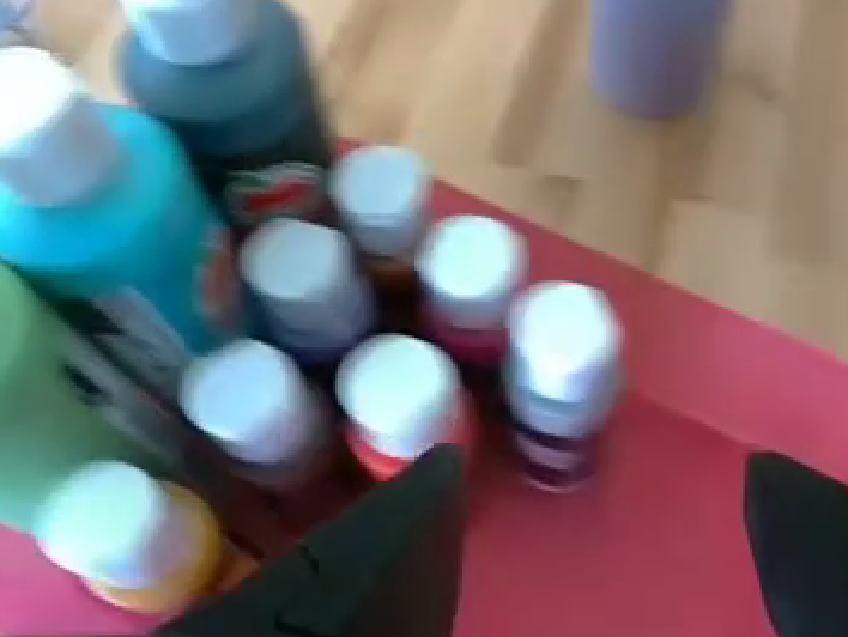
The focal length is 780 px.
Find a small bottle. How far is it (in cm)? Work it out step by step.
Pixel: (398, 350)
Edges: (348, 422), (457, 368)
Size in pixels = √((457 − 348)² + (422 − 368)²) = 122 px
Physical size ≈ 3.1 cm
Distance from the camera = focal length × physical size / size in pixels = 780 × 3.1 / 122 = 19.8 cm
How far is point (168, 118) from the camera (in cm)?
19.6
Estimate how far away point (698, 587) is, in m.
0.273
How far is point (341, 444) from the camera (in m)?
0.250
